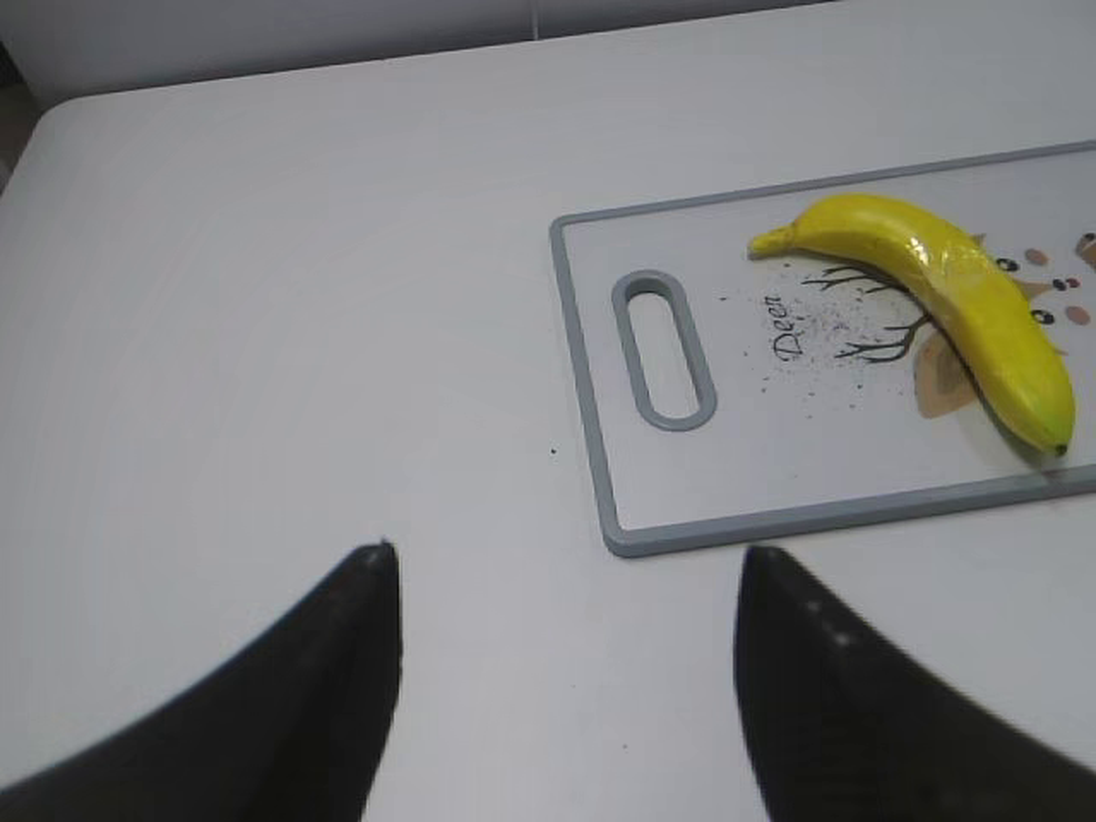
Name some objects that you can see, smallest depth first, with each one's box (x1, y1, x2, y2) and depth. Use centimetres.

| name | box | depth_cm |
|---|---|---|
| yellow banana | [748, 194, 1075, 456] | 39.8 |
| gray cutting board | [551, 142, 1096, 557] | 41.6 |

